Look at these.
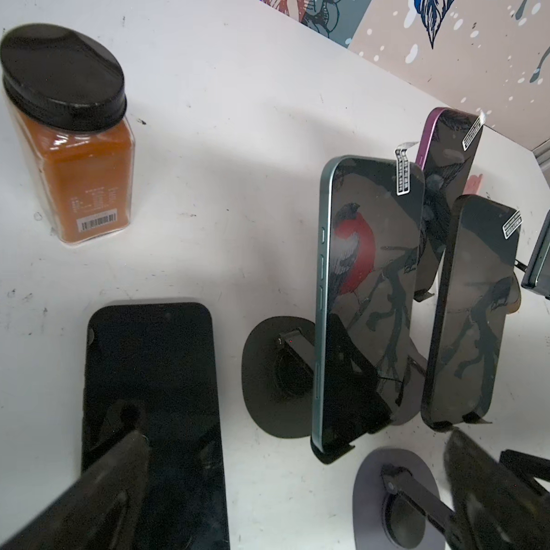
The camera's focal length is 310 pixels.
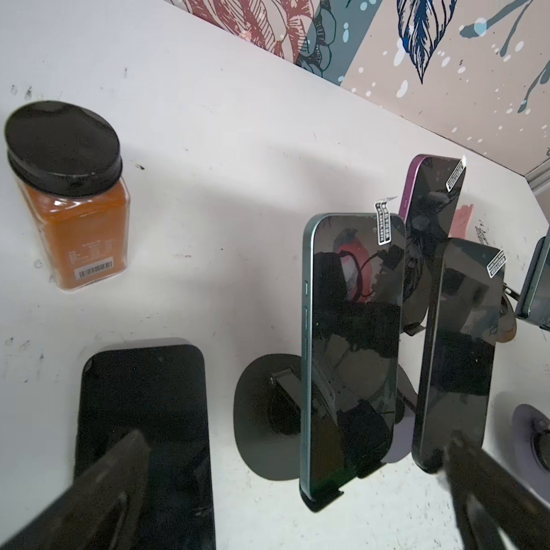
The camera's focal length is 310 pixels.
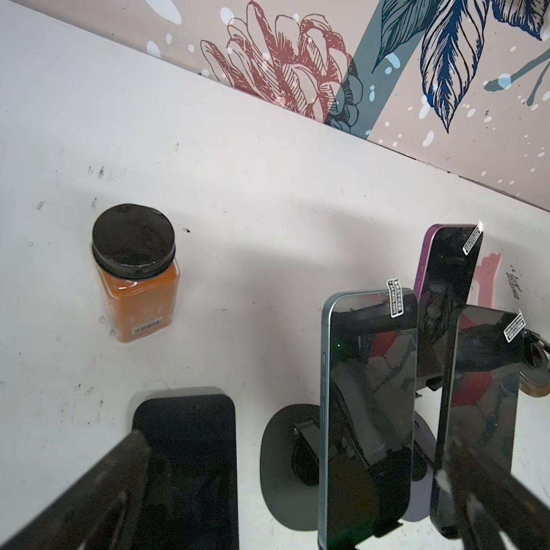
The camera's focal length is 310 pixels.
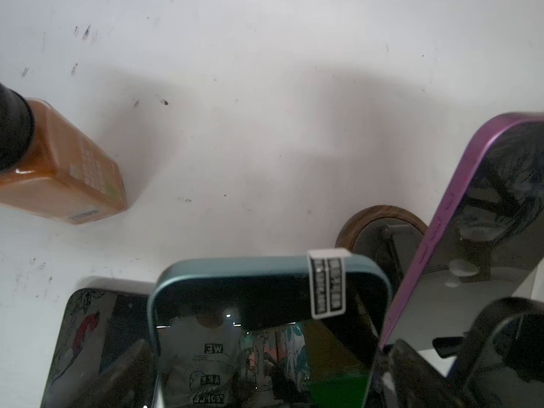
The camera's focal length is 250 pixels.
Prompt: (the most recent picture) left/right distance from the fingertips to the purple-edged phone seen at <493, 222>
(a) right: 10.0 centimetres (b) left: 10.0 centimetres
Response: a

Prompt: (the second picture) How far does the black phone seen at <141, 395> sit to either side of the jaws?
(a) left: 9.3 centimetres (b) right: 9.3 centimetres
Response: a

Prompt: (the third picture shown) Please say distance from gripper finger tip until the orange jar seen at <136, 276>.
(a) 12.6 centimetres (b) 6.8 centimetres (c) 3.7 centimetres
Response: a

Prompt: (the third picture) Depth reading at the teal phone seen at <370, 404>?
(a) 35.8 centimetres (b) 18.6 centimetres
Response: b

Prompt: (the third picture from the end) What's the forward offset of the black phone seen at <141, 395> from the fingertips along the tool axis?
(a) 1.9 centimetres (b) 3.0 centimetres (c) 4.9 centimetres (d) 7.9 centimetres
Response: d

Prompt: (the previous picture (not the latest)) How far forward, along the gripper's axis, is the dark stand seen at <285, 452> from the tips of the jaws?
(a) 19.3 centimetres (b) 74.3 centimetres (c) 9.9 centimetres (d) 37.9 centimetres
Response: c

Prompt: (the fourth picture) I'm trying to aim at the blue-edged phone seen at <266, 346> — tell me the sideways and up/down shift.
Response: right: 0.0 centimetres / up: 1.8 centimetres

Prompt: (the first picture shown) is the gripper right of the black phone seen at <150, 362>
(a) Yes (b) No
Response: a

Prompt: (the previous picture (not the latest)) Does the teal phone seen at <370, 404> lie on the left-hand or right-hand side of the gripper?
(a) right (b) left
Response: a

